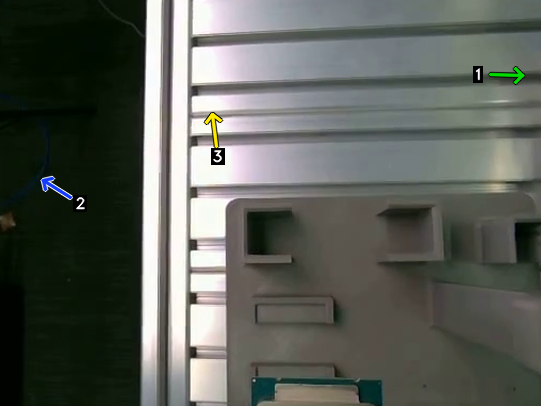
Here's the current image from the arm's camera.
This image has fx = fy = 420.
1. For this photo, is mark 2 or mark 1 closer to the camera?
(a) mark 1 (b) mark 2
a
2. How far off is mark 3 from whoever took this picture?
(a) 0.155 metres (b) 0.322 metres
b
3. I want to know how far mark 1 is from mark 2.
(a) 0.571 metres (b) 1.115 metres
b
